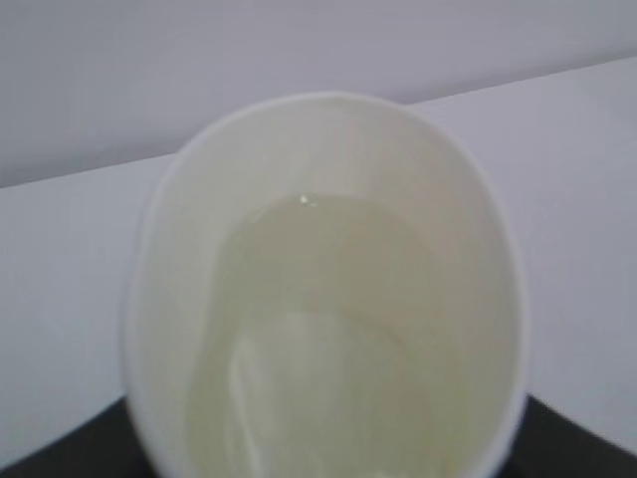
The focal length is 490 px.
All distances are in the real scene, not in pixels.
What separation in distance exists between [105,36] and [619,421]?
0.39 m

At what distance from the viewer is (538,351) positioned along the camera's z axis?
305 millimetres

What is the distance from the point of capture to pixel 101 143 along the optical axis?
1.292 ft

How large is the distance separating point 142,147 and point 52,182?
0.247 ft

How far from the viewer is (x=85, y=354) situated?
289 mm

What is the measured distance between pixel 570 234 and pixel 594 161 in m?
0.12

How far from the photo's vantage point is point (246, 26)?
0.37m

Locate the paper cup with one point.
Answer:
(329, 298)

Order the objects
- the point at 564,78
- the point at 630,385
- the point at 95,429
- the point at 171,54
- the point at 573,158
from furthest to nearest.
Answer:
1. the point at 564,78
2. the point at 573,158
3. the point at 171,54
4. the point at 630,385
5. the point at 95,429

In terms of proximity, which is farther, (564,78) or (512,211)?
(564,78)

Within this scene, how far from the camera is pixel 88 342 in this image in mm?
295

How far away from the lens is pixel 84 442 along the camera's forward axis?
0.07m

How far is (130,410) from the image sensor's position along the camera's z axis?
79 millimetres

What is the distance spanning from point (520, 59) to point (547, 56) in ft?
0.14

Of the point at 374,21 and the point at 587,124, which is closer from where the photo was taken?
the point at 374,21

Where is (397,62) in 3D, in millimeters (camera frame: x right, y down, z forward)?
(74, -151, 463)

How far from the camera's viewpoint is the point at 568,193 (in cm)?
42.2

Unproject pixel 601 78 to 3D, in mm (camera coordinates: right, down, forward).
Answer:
(337, -172, 589)
